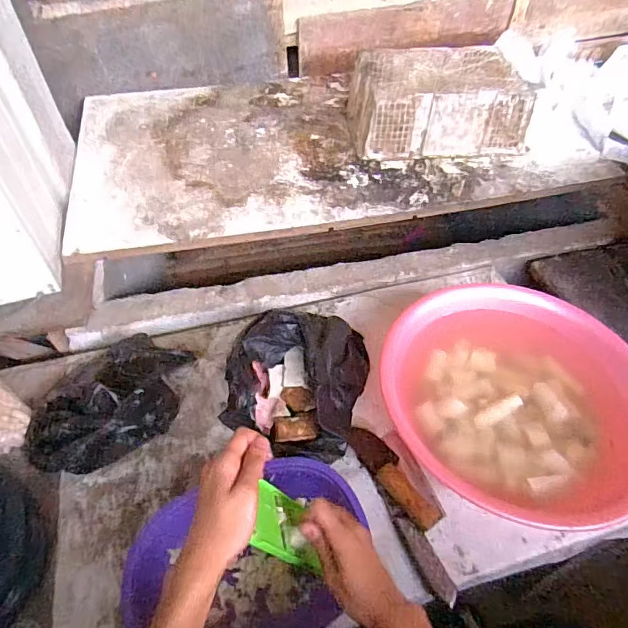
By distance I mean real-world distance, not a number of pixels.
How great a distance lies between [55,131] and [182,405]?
2.543 ft

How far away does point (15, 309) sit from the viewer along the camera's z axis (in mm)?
893

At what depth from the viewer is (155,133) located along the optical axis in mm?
1293

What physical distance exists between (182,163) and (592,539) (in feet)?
3.83

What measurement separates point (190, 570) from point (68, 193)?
977 millimetres

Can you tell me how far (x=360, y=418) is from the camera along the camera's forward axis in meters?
0.77

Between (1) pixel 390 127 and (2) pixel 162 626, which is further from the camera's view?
(1) pixel 390 127

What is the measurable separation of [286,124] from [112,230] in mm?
615

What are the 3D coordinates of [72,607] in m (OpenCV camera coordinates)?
(-0.314, 0.382, 0.599)

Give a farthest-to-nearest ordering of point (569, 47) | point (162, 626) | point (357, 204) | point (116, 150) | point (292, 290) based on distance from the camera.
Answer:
point (569, 47) → point (116, 150) → point (357, 204) → point (292, 290) → point (162, 626)

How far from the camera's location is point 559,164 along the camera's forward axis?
1216 mm

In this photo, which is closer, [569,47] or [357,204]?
[357,204]

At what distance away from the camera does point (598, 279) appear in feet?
3.14

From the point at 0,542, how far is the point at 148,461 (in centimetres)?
22.6

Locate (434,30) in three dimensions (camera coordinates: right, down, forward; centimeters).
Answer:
(41.7, -98.4, 159.7)

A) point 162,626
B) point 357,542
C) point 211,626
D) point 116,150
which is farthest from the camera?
point 116,150

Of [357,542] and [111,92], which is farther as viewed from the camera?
[111,92]

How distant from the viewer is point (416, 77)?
131.2 cm

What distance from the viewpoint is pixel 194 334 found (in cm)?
89.1

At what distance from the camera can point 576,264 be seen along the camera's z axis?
0.98 m

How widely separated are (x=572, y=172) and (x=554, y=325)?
1.939 ft

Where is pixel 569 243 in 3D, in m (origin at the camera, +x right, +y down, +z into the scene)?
(0.594, -0.165, 1.071)

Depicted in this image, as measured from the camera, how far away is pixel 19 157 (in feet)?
2.88
